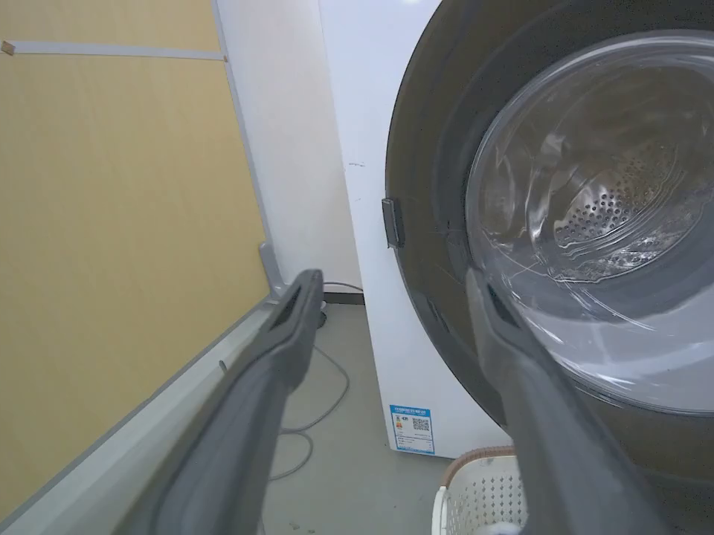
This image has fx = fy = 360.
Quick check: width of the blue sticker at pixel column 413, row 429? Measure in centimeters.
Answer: 7.0 cm
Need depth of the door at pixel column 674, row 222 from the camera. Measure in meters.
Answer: 0.415 m
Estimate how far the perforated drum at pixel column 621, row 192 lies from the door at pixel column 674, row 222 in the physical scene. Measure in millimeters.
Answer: 70 mm
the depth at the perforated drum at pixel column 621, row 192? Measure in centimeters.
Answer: 42.1 cm
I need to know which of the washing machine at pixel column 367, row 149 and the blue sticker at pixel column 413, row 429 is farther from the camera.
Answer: the blue sticker
